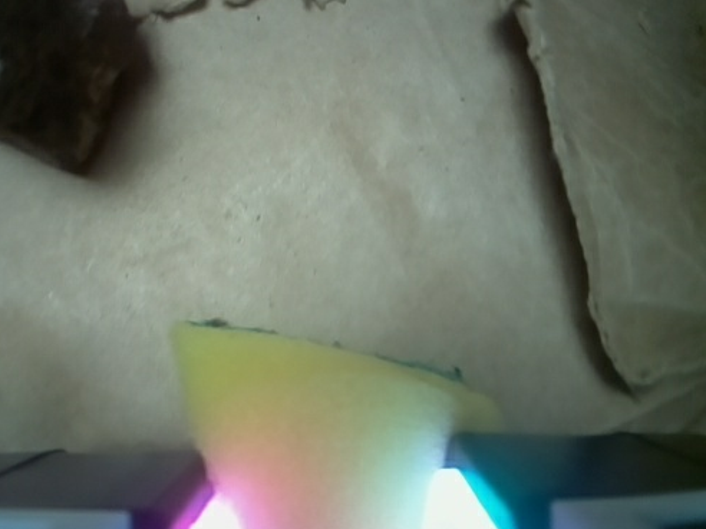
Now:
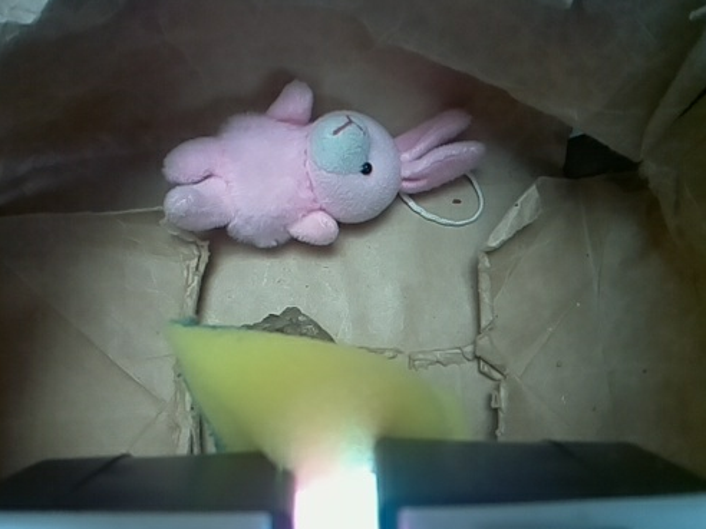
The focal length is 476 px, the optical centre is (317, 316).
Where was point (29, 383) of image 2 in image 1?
out of view
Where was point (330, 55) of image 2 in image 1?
out of view
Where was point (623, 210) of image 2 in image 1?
out of view
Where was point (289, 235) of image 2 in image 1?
out of view
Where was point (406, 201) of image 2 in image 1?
out of view
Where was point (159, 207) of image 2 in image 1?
out of view
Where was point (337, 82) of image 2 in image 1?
out of view
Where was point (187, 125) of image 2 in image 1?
out of view
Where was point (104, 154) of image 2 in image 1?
out of view
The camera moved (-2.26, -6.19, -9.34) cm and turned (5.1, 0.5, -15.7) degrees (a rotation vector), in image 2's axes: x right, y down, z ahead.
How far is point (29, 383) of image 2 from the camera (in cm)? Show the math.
In image 1: out of view, so can't triangulate
Depth by eye ≈ 16.5 cm
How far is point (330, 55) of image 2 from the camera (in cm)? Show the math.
In image 1: out of view, so can't triangulate
Depth by eye ≈ 15.0 cm
